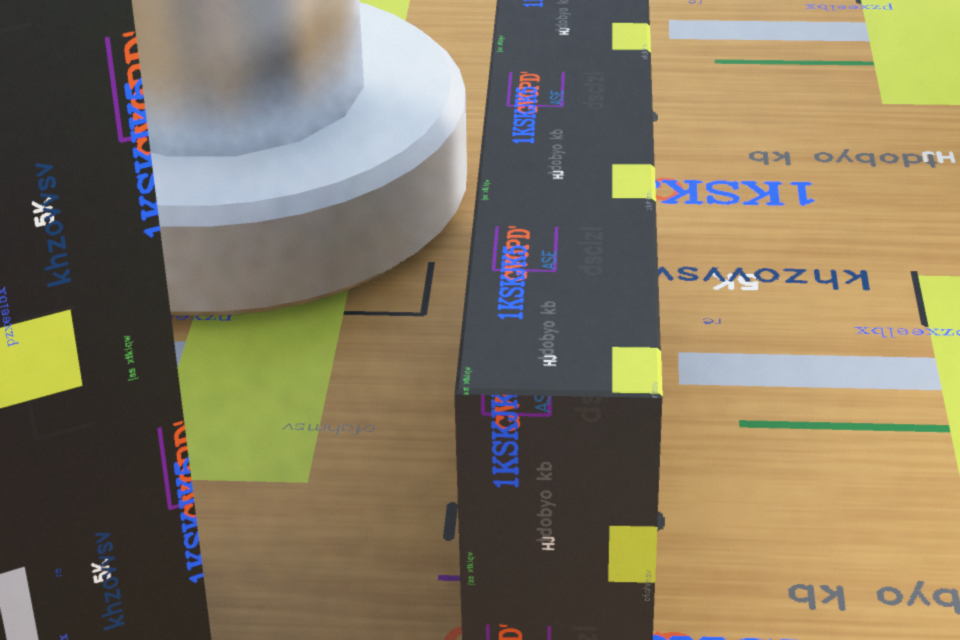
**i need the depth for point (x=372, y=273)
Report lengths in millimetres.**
565

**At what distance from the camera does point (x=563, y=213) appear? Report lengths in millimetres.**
419

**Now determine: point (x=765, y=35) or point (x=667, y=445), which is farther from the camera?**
point (x=765, y=35)

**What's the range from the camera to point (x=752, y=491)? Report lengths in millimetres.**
491

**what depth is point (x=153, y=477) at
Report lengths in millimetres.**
381

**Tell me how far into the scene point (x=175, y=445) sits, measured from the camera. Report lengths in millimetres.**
380

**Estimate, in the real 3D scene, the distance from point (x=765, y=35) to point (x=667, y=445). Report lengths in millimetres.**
231

